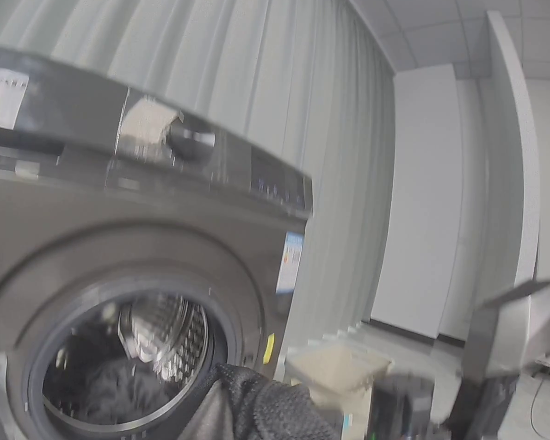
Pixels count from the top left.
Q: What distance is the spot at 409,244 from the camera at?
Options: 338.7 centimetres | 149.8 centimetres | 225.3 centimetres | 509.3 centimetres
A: 225.3 centimetres
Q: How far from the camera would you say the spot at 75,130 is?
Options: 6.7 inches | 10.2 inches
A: 6.7 inches
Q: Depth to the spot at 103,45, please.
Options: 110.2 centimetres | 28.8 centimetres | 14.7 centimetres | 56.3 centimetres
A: 56.3 centimetres
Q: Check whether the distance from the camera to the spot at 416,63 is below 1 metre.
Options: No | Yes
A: No
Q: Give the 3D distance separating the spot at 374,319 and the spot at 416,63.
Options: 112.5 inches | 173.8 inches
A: 112.5 inches
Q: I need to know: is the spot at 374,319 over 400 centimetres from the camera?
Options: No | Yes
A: No
